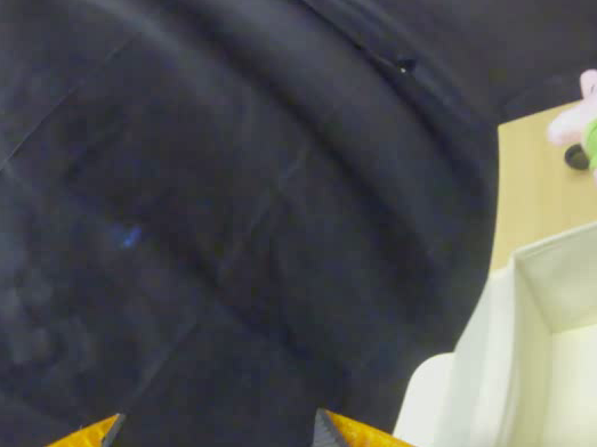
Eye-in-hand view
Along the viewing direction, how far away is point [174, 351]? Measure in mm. 444 mm
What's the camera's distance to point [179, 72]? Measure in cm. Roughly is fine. 53 cm
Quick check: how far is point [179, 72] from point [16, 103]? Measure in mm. 259 mm
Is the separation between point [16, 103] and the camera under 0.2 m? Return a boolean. false
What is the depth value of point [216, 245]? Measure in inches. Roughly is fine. 20 in
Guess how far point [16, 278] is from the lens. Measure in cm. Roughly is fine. 37 cm
